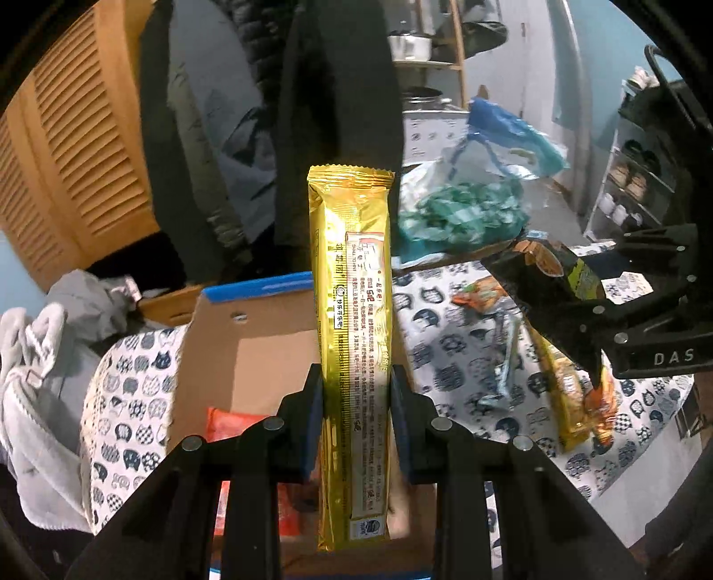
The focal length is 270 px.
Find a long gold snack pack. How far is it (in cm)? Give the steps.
Location: (347, 198)
Endpoints: (321, 358), (390, 358)
Span in pixels = 390 − 321 = 69 px
True span ≈ 2.8 cm
Depth = focal length × true span / span in pixels = 270 × 2.8 / 69 = 11.0 cm
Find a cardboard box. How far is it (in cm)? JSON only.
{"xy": [251, 349], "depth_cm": 36.9}
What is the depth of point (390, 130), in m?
0.39
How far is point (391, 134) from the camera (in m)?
0.40
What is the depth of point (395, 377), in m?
0.11
